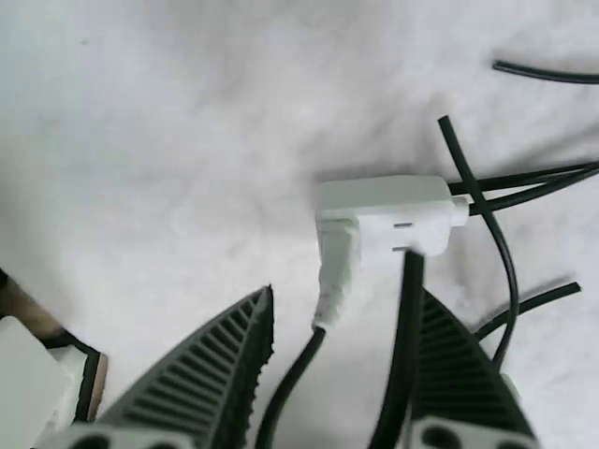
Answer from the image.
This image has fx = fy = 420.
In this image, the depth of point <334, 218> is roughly 16.6 cm.
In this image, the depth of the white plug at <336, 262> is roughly 15.1 cm.
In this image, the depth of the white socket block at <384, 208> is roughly 16.5 cm.
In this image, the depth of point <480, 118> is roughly 16.6 cm.
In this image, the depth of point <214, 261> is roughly 19.4 cm.
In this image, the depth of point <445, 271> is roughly 19.4 cm.
